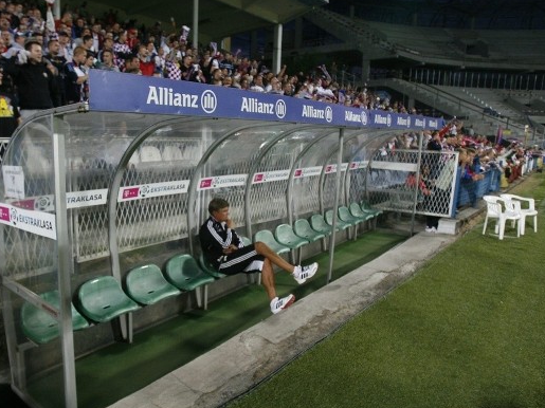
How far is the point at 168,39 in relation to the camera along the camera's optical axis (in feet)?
41.2

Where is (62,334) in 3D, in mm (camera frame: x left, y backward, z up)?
(1455, -2581, -908)

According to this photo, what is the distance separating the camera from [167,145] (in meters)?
4.80

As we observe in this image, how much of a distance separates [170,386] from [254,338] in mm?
1066

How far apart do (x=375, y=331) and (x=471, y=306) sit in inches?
65.5

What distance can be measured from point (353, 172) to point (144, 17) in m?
12.8

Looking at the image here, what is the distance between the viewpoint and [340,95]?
18416mm

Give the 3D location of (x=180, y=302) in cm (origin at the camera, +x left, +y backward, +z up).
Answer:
(122, -510, -129)

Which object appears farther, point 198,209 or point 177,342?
point 198,209

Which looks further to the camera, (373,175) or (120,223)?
(373,175)

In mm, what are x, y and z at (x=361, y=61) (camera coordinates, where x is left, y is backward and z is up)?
(-8790, -44072, 14813)

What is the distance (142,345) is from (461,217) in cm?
790

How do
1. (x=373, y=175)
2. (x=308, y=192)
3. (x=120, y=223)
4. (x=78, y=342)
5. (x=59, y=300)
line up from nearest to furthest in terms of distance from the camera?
(x=59, y=300) → (x=78, y=342) → (x=120, y=223) → (x=308, y=192) → (x=373, y=175)

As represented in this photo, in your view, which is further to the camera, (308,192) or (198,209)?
(308,192)

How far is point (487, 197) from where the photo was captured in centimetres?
952

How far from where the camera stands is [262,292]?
5.99m

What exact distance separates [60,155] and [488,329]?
4535 mm

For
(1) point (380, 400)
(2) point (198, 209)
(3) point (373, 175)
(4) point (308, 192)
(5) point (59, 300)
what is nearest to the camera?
(5) point (59, 300)

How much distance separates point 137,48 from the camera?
34.0 feet

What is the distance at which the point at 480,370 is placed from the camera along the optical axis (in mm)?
3809

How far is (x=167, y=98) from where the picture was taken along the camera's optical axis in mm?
2869

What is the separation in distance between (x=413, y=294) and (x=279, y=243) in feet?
6.40

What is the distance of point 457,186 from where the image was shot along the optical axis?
9262mm
